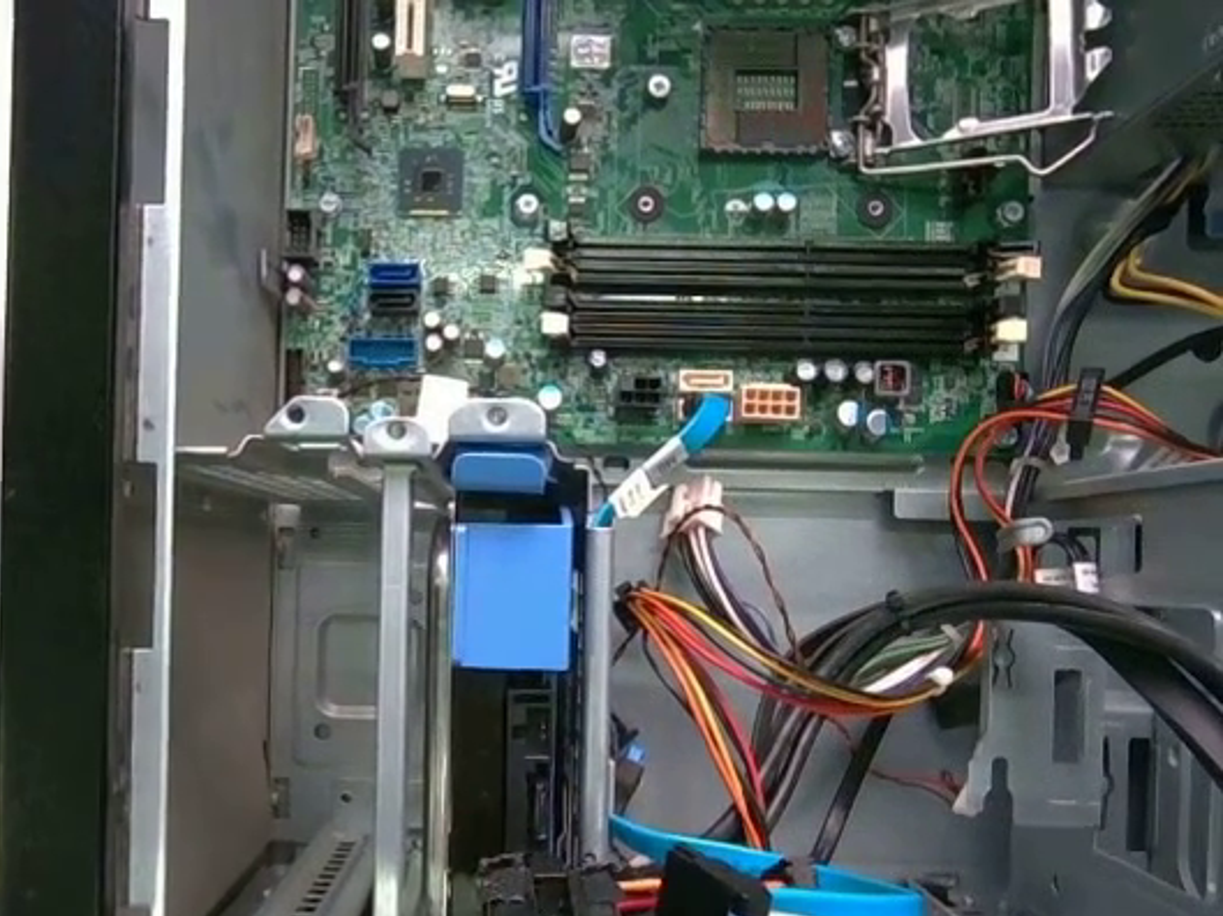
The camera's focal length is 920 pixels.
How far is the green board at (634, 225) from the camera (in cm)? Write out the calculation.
True span ≈ 23.0 cm
Edges: (317, 225), (1020, 225)
Apparent span = 1020 - 317 = 703 px
Depth = focal length × true span / apparent span = 920 × 23.0 / 703 = 30.1 cm
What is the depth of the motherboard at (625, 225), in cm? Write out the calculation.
True span ≈ 24.1 cm
Edges: (288, 223), (1025, 228)
Apparent span = √((1025 - 288)² + (228 - 223)²) = 737 px
Depth = focal length × true span / apparent span = 920 × 24.1 / 737 = 30.1 cm
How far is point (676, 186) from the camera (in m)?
0.300
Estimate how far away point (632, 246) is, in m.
0.295
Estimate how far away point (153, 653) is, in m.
0.157
